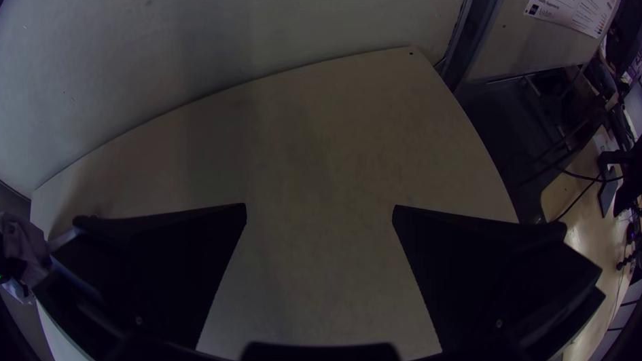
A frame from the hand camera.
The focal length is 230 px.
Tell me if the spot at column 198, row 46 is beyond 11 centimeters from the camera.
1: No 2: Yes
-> 2: Yes
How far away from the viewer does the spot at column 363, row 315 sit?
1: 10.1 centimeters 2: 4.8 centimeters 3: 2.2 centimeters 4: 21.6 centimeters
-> 4: 21.6 centimeters
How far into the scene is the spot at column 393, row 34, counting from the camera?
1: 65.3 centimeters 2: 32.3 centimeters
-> 2: 32.3 centimeters
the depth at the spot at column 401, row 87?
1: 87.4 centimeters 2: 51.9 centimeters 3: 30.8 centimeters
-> 3: 30.8 centimeters
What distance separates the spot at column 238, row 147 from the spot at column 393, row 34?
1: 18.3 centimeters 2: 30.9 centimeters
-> 2: 30.9 centimeters
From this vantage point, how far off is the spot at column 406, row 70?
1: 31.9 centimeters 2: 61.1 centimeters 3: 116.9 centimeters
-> 1: 31.9 centimeters
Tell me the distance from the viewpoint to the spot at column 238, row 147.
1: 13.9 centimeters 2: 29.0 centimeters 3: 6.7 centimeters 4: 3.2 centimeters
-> 2: 29.0 centimeters
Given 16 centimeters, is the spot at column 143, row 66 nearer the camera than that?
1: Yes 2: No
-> 2: No
